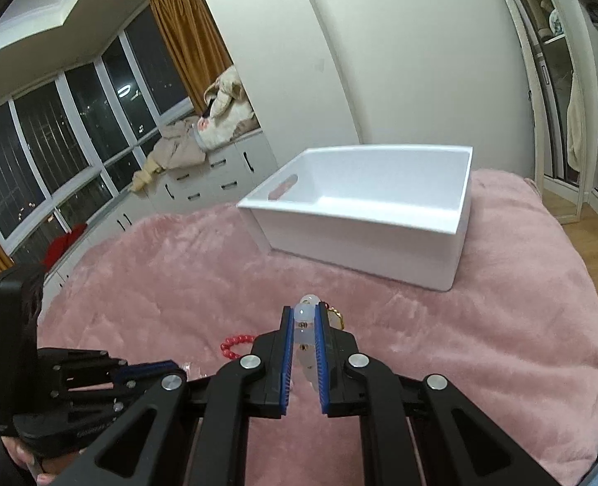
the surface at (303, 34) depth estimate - 27.5 inches
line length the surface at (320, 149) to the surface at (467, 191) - 10.5 inches
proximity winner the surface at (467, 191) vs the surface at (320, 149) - the surface at (467, 191)
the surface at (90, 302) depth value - 19.1 inches
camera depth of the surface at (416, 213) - 14.0 inches
